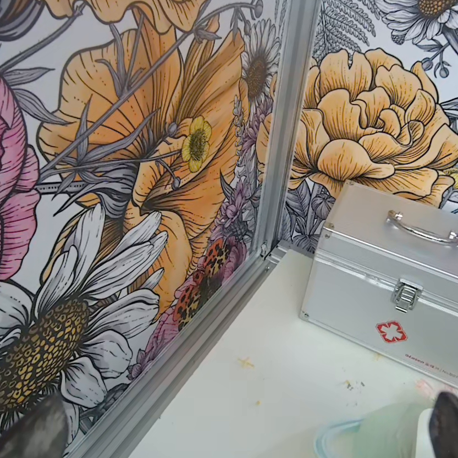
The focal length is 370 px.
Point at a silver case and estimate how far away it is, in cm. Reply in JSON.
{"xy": [417, 282], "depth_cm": 46.0}
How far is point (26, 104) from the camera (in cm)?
24.6
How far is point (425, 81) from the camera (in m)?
0.52
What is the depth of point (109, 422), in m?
0.46
